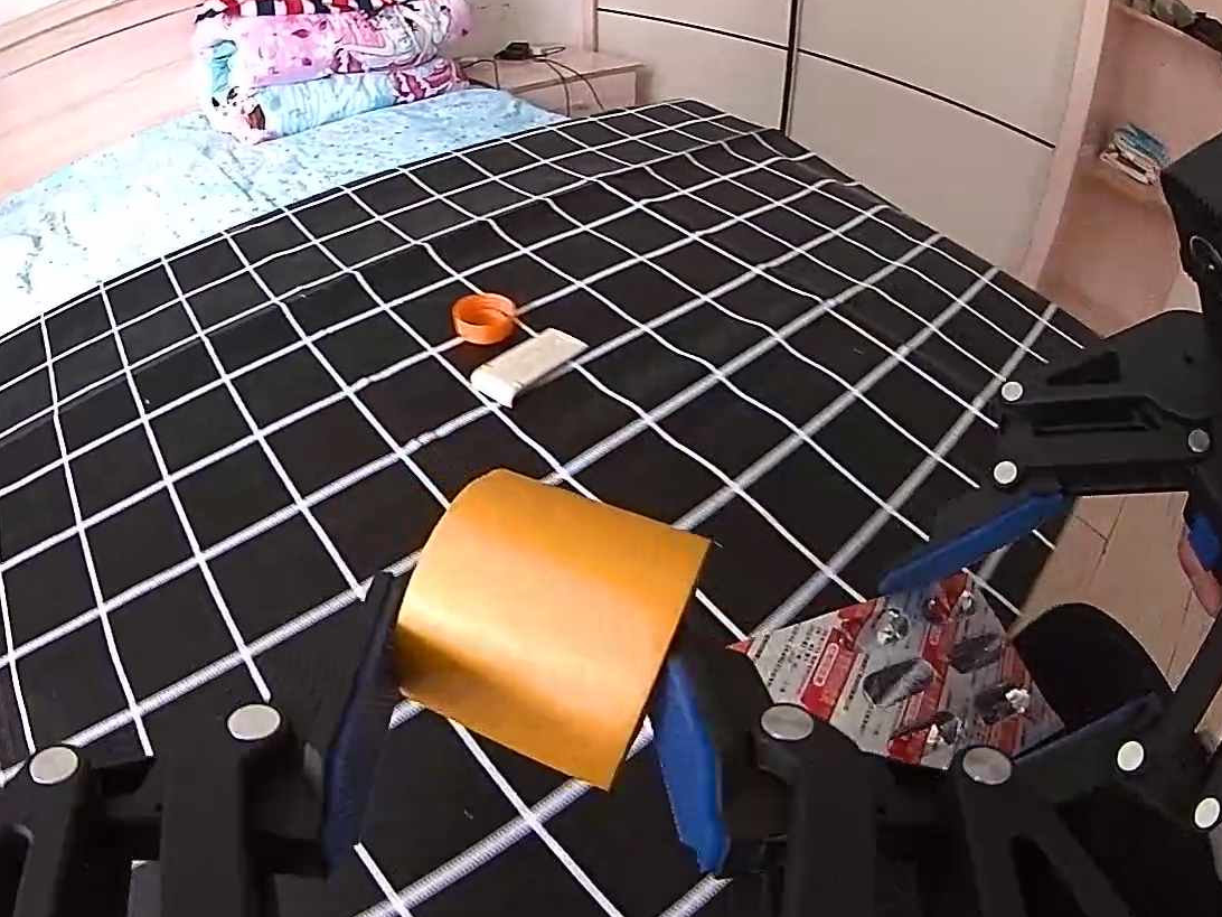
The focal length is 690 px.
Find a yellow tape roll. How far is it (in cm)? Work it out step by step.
Pixel: (541, 614)
Edges: (415, 569), (660, 666)
Apparent span = sqrt((660 - 415)^2 + (666 - 569)^2) = 264 px
Actual span: about 3.9 cm
Distance = focal length * actual span / apparent span = 690 * 3.9 / 264 = 10.2 cm
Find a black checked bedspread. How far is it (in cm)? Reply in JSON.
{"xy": [142, 503], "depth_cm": 27.3}
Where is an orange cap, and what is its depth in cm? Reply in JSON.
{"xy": [485, 316], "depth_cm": 35.3}
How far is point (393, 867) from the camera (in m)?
0.17
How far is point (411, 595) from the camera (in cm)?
10.1
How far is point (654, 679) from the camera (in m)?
0.09
